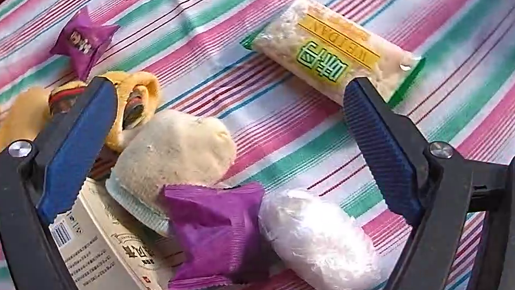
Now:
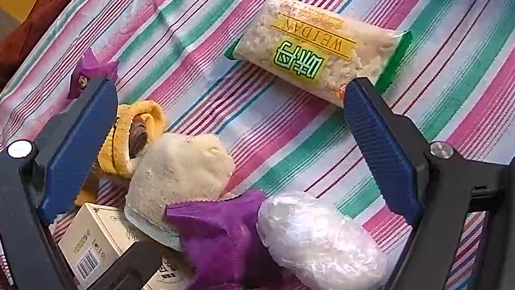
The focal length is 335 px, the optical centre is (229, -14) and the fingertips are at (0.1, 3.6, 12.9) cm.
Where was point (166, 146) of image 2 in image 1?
[173, 123]
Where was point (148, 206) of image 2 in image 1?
[141, 183]
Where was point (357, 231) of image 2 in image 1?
[363, 231]
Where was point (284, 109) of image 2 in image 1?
[294, 107]
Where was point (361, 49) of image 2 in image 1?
[383, 63]
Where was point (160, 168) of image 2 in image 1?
[163, 145]
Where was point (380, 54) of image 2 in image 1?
[399, 71]
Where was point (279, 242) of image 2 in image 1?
[291, 235]
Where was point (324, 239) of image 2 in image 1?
[335, 235]
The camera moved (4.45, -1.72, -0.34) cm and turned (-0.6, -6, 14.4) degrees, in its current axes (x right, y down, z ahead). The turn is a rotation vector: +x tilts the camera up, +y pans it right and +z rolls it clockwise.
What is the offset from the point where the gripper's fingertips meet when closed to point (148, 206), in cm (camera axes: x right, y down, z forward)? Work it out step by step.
In image 1: (141, 183)
Lens distortion: too large to triangulate
Depth by eye ≈ 16.2 cm
Right of the camera ≈ -4.8 cm
Down from the camera ≈ 12.9 cm
From the fingertips = (right, down, depth) − fingertips = (-4.8, 12.9, 16.2) − (0.1, 3.6, 12.9) = (-4.9, 9.3, 3.3) cm
If I closed now, would that point be between the fingertips? no
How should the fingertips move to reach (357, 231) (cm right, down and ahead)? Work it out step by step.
In image 1: (363, 231)
Lens distortion: too large to triangulate
Depth by eye ≈ 11.6 cm
Right of the camera ≈ 5.9 cm
Down from the camera ≈ 11.3 cm
From the fingertips = (right, down, depth) − fingertips = (5.9, 11.3, 11.6) − (0.1, 3.6, 12.9) = (5.8, 7.7, -1.3) cm
If I closed now, would that point be between the fingertips? no
